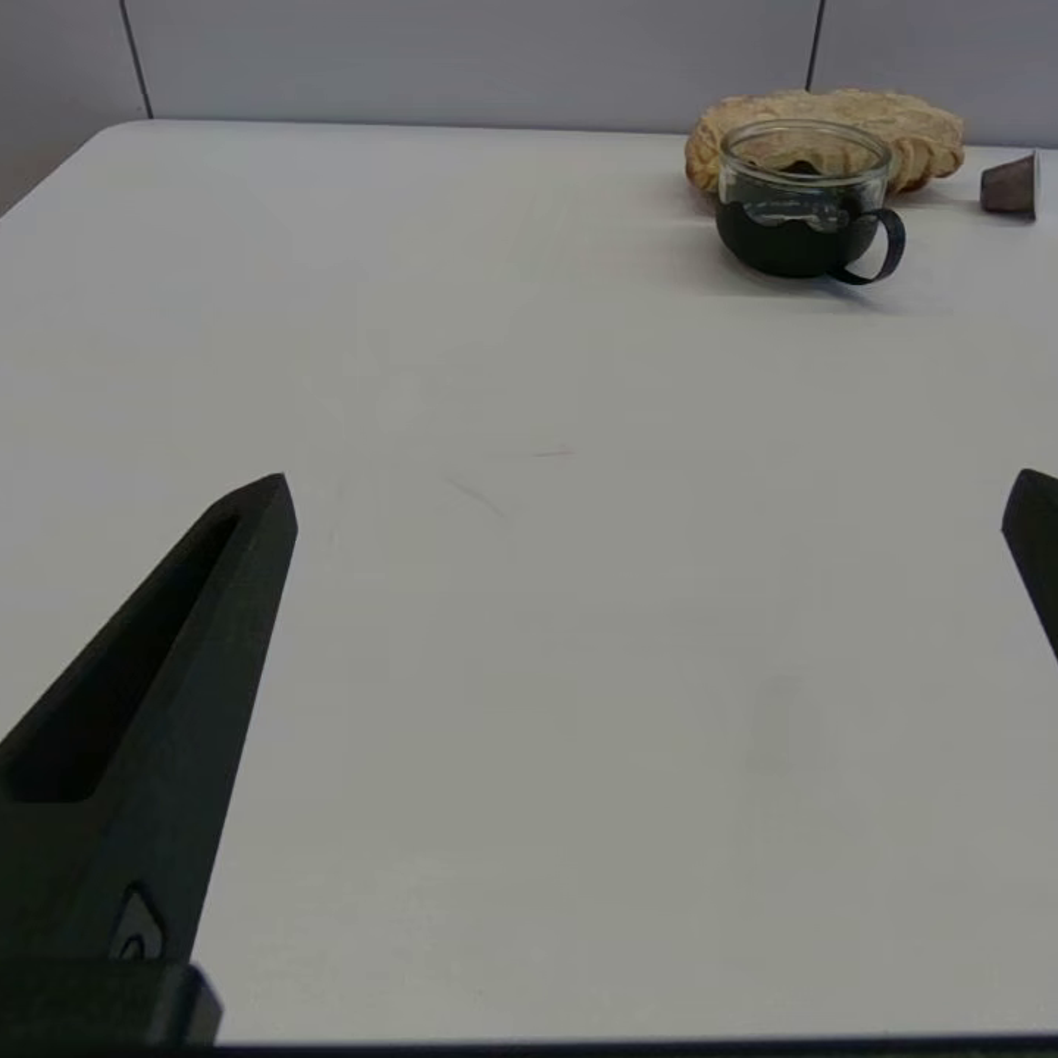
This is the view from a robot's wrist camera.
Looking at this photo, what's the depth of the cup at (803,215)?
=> It's roughly 0.411 meters from the lens.
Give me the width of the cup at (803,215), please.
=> It's about 0.071 meters across.
